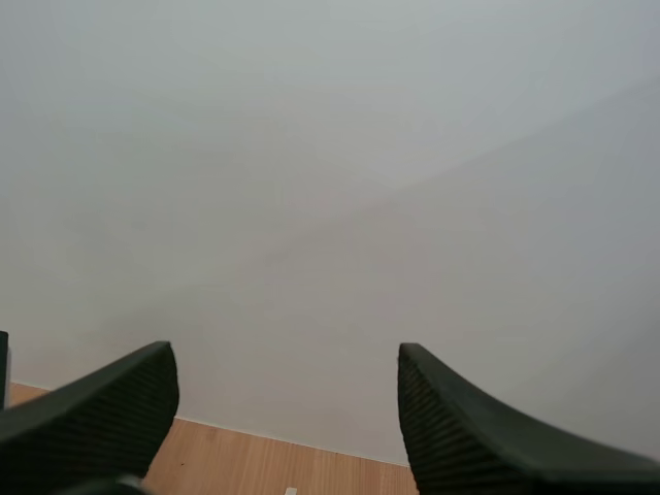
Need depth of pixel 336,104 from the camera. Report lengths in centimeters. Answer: 31.5
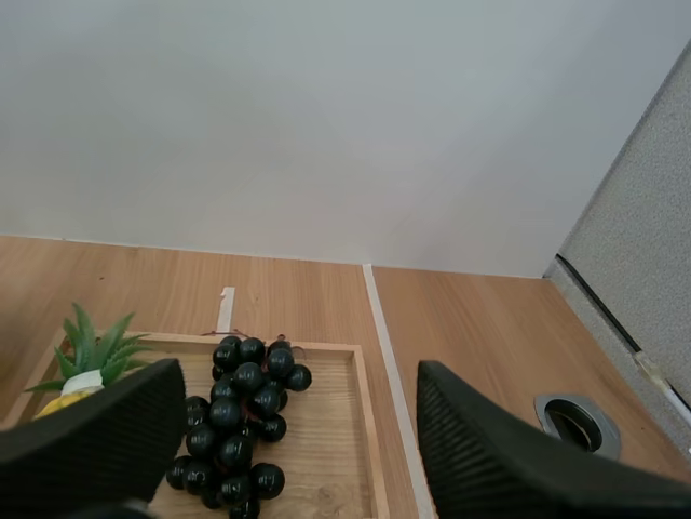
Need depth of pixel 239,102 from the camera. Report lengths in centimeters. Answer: 38.8
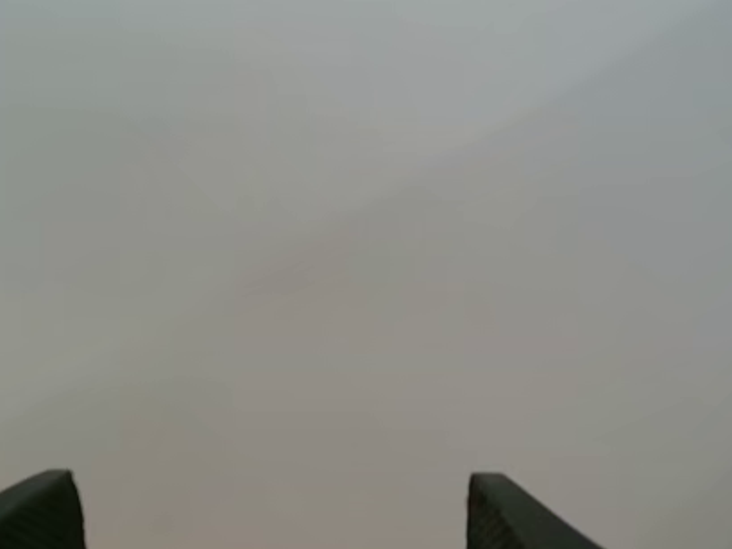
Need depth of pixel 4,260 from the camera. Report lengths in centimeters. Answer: 38.3
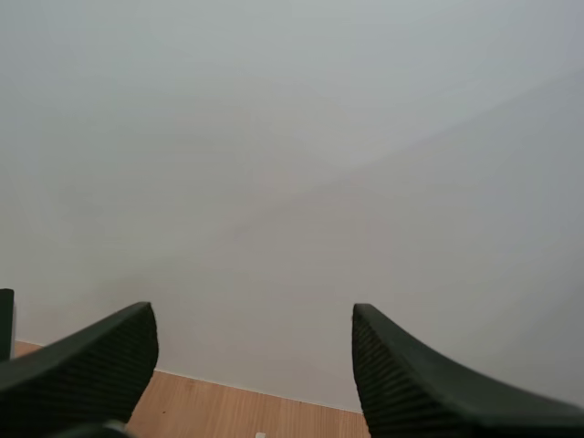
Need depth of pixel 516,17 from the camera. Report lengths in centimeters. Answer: 27.6
